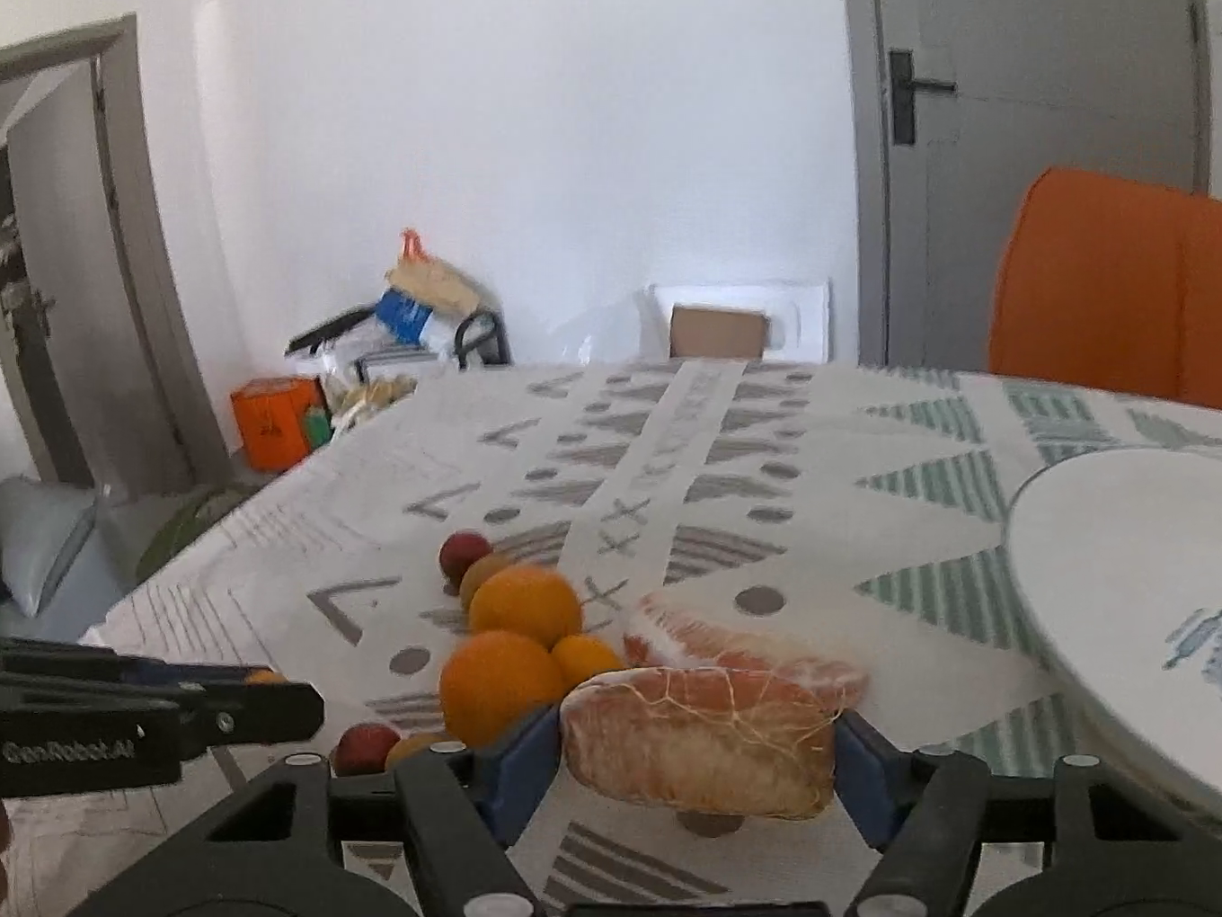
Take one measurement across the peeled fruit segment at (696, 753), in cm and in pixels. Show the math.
Physical size ≈ 2.9 cm
Edges: (693, 810), (701, 668)
Size in the image = sqrt((701 - 693)^2 + (810 - 668)^2) = 142 px
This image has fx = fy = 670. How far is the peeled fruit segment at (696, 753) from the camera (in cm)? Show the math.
Depth = focal length * physical size / size in the image = 670 * 2.9 / 142 = 13.7 cm
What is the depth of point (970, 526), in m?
0.274
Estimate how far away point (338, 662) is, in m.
0.241
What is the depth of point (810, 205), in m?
1.429
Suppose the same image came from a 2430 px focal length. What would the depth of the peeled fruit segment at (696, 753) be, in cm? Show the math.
Depth = focal length * physical size / size in the image = 2430 * 2.9 / 142 = 49.6 cm
